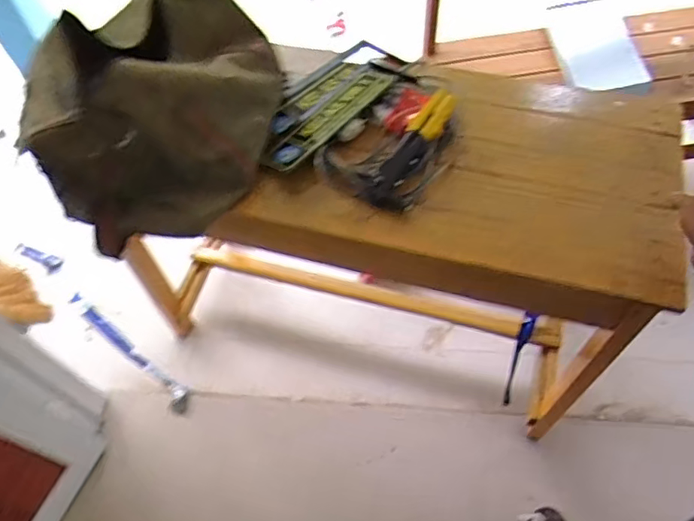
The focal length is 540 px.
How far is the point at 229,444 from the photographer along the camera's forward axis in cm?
143.9

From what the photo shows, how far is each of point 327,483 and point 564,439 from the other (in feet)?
2.075

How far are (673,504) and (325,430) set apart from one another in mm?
895

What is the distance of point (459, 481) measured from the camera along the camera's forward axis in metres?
1.447

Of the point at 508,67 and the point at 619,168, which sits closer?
the point at 619,168

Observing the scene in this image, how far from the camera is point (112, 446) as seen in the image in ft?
4.527

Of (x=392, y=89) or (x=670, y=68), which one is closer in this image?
(x=392, y=89)

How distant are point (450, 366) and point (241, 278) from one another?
0.650m

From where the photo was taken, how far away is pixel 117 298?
5.463ft

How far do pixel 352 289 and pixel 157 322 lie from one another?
580 mm

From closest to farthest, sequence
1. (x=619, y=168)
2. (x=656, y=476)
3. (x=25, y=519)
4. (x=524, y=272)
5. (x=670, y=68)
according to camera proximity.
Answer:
1. (x=524, y=272)
2. (x=619, y=168)
3. (x=25, y=519)
4. (x=656, y=476)
5. (x=670, y=68)

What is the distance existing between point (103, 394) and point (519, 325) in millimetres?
1117

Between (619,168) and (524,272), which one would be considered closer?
(524,272)

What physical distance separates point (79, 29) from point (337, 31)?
68.18 inches

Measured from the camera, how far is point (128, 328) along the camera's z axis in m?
1.596

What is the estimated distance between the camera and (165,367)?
151.5 cm

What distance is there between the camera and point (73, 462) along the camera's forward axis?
1.278 meters

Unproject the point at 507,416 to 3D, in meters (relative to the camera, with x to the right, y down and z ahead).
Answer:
(0.422, 0.413, 1.430)

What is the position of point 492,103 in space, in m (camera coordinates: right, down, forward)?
(0.272, -0.295, 1.032)

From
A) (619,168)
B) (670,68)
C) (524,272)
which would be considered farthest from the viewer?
(670,68)

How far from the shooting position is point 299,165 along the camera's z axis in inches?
36.73

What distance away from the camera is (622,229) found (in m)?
0.880

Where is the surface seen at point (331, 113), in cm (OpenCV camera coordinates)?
(-2.8, -26.9, 99.9)
